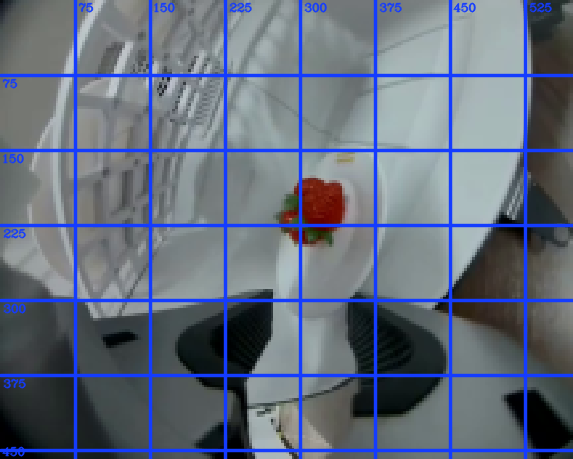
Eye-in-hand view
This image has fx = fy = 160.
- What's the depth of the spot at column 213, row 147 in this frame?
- Around 0.188 m.
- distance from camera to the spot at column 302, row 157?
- Around 0.205 m.
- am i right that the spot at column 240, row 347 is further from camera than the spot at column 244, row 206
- No.
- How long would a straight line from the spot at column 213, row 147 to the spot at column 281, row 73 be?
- Around 0.126 m.
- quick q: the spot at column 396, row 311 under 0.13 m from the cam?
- Yes.
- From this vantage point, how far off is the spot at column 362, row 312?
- Around 0.076 m.
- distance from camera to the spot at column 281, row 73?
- Around 0.152 m.
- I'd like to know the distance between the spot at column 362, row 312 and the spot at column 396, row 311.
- Around 0.018 m.
